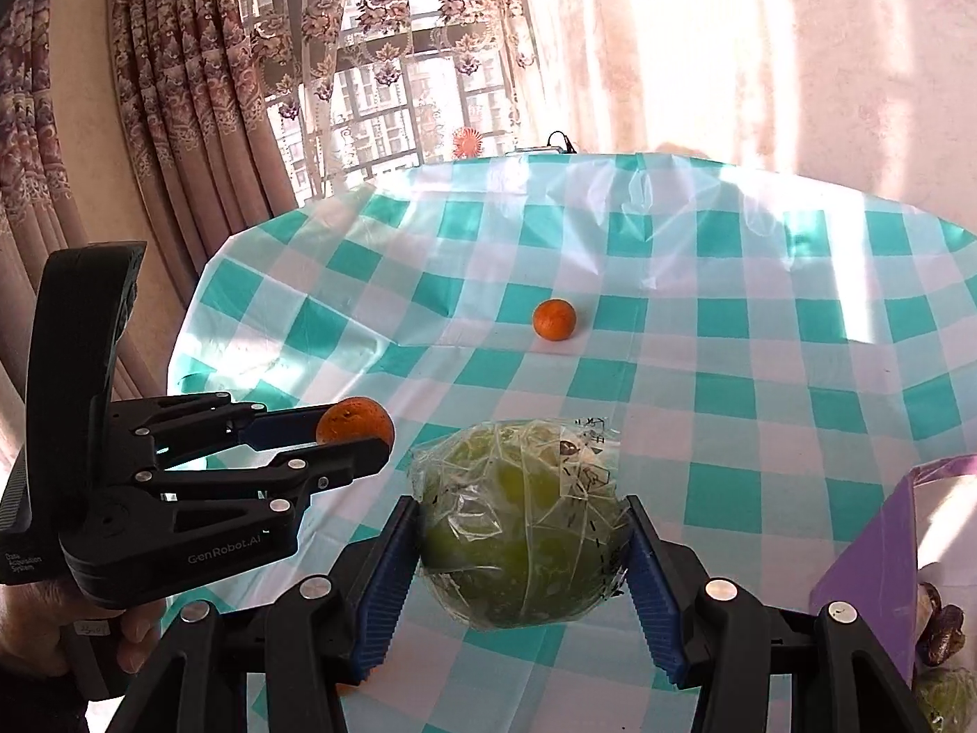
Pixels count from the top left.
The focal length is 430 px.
(1) With image rows numbered from the top starting at zero, is the row number of the plastic-wrapped green fruit at column 518, row 502 smaller than that of the small orange fruit at column 552, row 319?
Solution: no
(2) If pixel size alone were used to judge real size, would that method underestimate or overestimate the plastic-wrapped green fruit at column 518, row 502 relative to the small orange fruit at column 552, row 319?
Solution: overestimate
(3) Suppose the wrist-camera picture is spun 180 degrees. Of the plastic-wrapped green fruit at column 518, row 502 or the small orange fruit at column 552, row 319, which ends up closer to the image's top?
Solution: the plastic-wrapped green fruit
